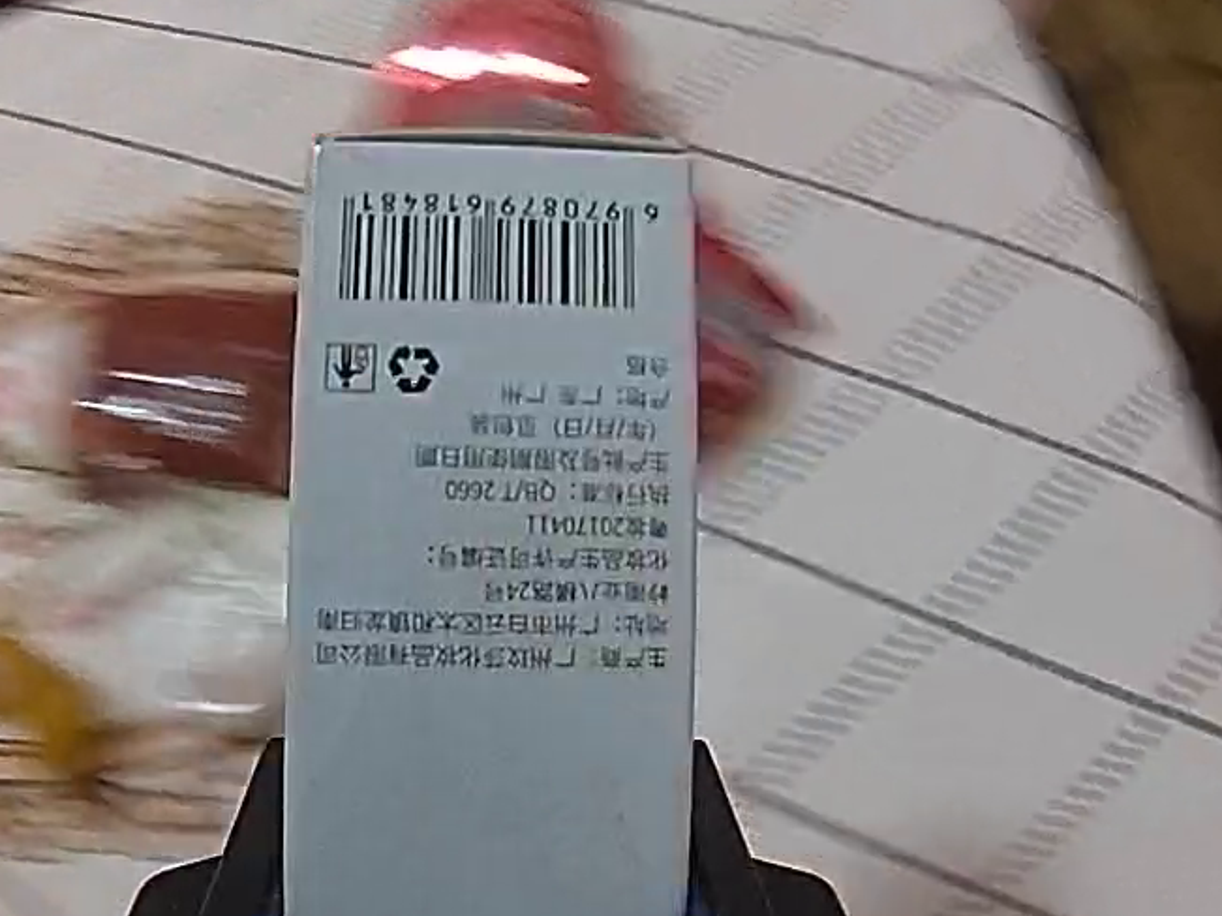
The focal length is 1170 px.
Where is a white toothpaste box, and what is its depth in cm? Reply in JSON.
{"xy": [496, 376], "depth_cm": 9.9}
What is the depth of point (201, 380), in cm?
33.1
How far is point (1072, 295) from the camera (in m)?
0.297
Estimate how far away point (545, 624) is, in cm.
9.7
